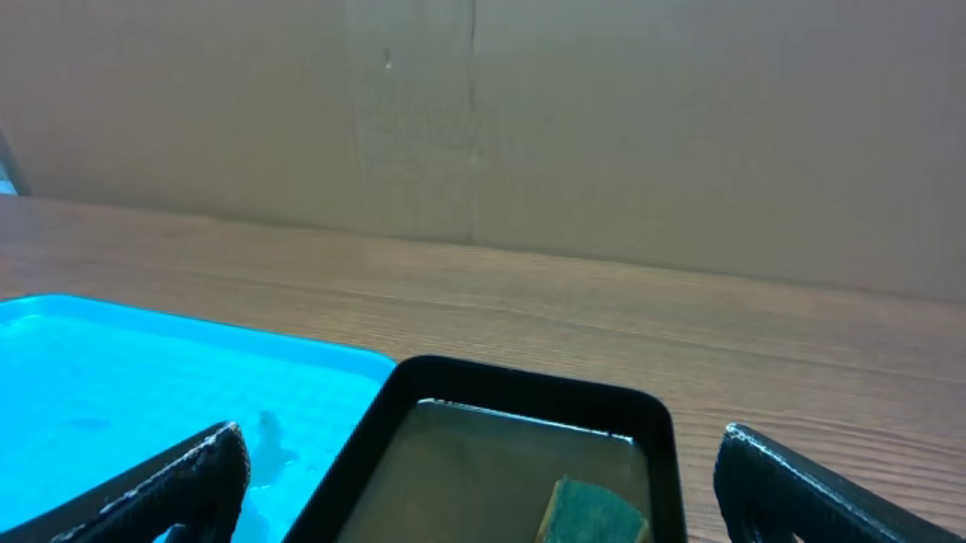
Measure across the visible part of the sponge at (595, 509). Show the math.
Real size: about 4.8 cm
Edges: (548, 509), (639, 509)
Size in the image = 639 - 548 = 91 px
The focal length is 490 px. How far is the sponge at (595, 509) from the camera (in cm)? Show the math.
Distance from the camera = focal length * real size / size in the image = 490 * 4.8 / 91 = 25.8 cm
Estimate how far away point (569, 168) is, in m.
0.586
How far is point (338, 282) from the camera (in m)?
0.553
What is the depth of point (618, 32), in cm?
50.8
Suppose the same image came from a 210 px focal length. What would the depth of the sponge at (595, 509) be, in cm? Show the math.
Distance from the camera = focal length * real size / size in the image = 210 * 4.8 / 91 = 11.1 cm
